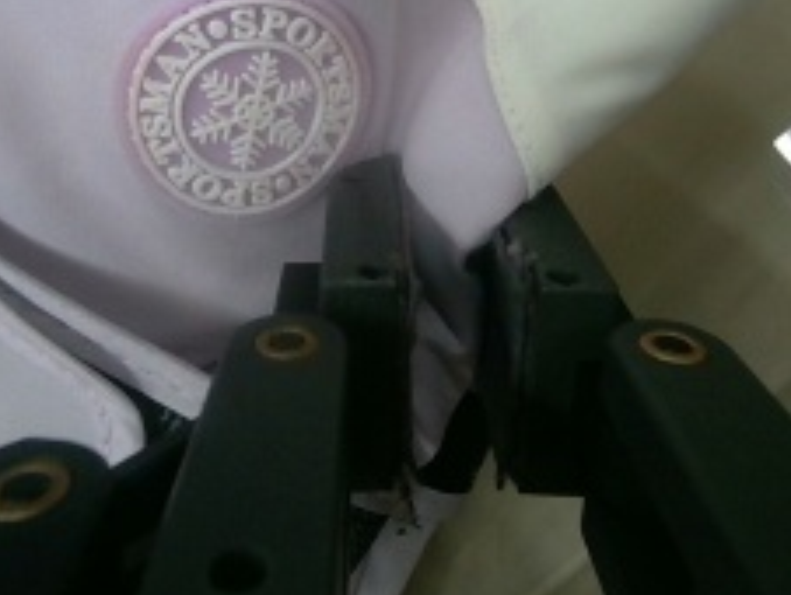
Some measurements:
- Does the snowflake badge located at 243,106 fit in 5 centimetres of space side to side?
- Yes
